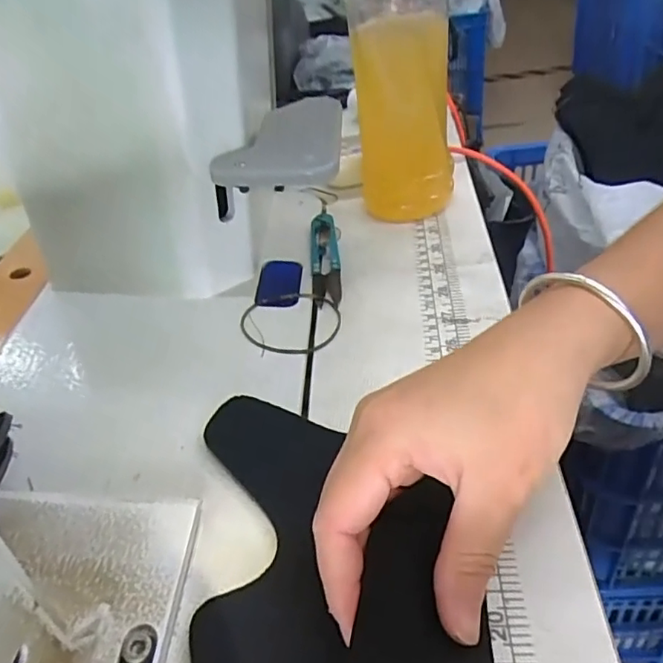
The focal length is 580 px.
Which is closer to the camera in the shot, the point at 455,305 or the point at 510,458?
the point at 510,458

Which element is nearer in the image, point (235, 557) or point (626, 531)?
point (235, 557)

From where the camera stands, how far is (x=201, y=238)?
1.158ft

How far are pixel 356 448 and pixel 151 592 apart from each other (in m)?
0.099

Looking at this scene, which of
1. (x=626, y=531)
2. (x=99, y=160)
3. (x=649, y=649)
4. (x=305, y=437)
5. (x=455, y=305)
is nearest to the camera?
(x=305, y=437)

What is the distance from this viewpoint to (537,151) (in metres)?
0.914

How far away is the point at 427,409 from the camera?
0.635ft

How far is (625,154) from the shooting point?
687 millimetres

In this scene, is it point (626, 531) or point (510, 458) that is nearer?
point (510, 458)

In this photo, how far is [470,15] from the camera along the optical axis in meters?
2.255

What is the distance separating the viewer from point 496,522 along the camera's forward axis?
0.194 metres

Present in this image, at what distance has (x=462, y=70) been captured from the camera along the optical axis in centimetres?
213.5

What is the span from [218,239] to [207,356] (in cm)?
7.6

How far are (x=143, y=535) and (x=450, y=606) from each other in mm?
124

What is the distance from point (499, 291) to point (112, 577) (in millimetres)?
259

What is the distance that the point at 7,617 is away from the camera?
0.144 metres

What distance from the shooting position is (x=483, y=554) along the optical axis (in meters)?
0.194

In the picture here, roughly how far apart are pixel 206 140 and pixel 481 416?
216 millimetres

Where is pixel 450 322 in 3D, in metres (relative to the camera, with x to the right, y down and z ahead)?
(0.070, -0.005, 0.338)

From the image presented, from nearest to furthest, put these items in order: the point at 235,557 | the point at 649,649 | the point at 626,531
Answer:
the point at 235,557 < the point at 626,531 < the point at 649,649

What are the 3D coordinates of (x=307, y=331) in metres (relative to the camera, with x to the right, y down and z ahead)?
(-0.014, 0.000, 0.346)

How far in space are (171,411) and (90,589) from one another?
9.9cm

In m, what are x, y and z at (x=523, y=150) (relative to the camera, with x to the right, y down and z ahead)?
(0.304, -0.287, 0.914)
